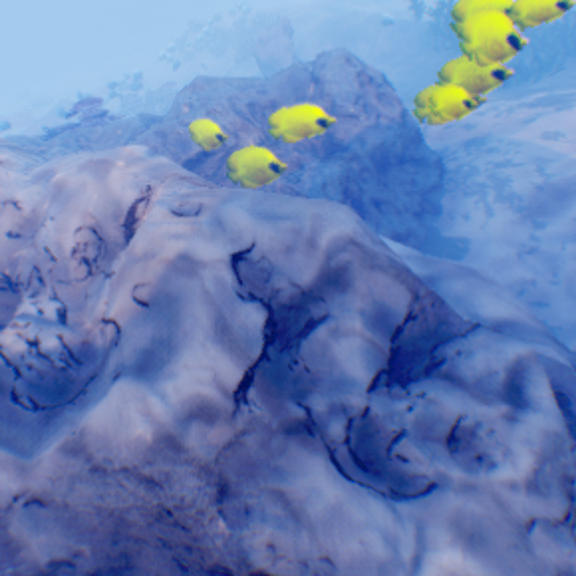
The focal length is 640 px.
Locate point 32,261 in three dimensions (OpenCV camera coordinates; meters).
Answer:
(-2.94, -0.33, 7.03)

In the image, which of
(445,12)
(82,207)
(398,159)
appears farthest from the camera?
(445,12)

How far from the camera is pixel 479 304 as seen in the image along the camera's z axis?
8.25 m

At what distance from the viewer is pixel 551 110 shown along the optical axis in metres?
13.4

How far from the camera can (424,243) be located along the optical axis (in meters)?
11.4

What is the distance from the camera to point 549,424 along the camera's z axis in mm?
5611

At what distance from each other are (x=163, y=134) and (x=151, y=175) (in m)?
4.59

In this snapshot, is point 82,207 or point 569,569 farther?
point 82,207

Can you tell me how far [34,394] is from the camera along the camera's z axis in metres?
5.47

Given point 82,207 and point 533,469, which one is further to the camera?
point 82,207

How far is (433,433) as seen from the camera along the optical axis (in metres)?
5.41

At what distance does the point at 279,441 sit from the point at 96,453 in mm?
1395

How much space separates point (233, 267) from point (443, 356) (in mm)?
1995

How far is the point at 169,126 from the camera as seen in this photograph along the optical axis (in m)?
11.2

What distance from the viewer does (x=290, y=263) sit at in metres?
5.74

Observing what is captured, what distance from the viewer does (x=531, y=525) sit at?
17.2 ft

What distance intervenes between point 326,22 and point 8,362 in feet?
79.3

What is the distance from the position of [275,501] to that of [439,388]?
1.66 m

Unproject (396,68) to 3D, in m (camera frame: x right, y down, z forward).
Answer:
(3.66, -7.67, 21.58)

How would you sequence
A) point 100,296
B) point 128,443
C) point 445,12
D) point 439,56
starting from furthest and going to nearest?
1. point 439,56
2. point 445,12
3. point 100,296
4. point 128,443

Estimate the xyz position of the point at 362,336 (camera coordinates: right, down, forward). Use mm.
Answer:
(583, 344, 5710)

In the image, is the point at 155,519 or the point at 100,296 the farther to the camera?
the point at 100,296

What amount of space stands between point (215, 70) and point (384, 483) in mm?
31334
